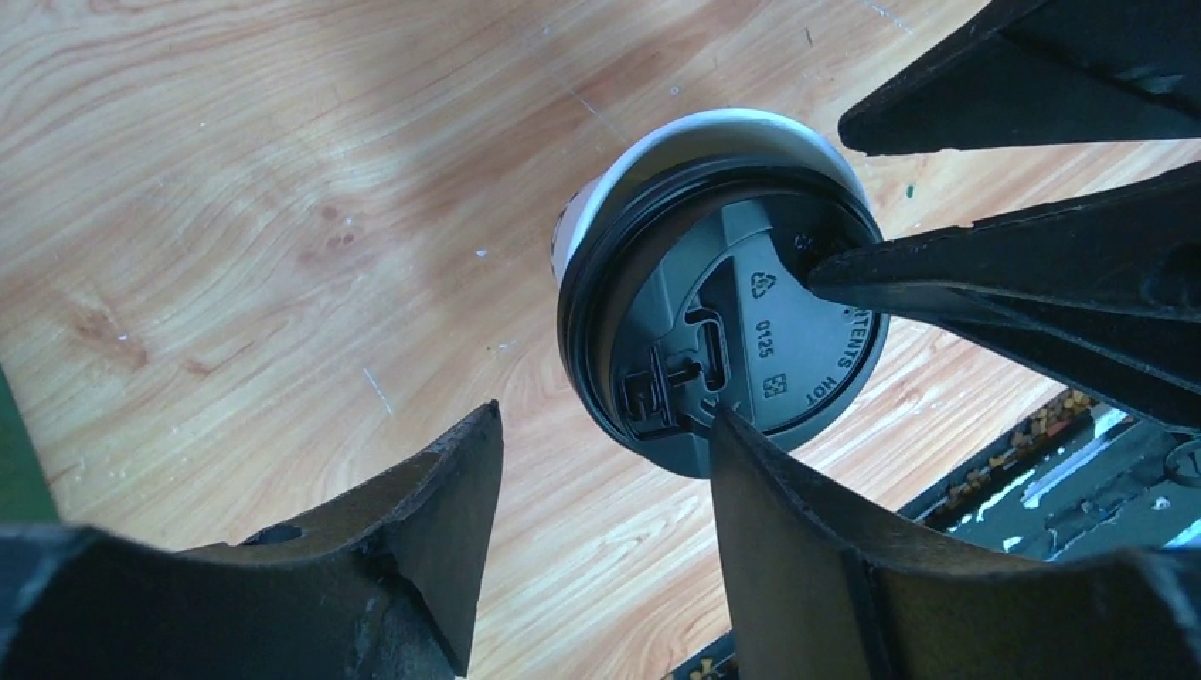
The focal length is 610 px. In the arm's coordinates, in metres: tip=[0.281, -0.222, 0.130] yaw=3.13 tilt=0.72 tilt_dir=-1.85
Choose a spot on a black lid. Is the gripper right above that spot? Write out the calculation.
Black lid: pixel (698, 329)
Going straight down, the gripper lands at: (603, 415)
Error right in the image ≈ 0.022 m
Error up in the image ≈ 0.021 m
Image right, in the arm's axes = (cos(yaw), sin(yaw)) = (cos(3.13), sin(3.13)) = (-1.000, 0.012)
Image up, in the arm's axes = (-sin(yaw), cos(yaw)) = (-0.012, -1.000)
Move = error right × image right + error up × image up = 0.022 × (-1.000, 0.012) + 0.021 × (-0.012, -1.000) = (-0.022, -0.021) m
Target = tip + move = (0.281, -0.222) + (-0.022, -0.021) = (0.259, -0.243) m
Length of the move = √((-0.022)² + (-0.021)²) = 0.030 m
Lined up (within 0.02 m)? 0.030 ≥ 0.02, so no
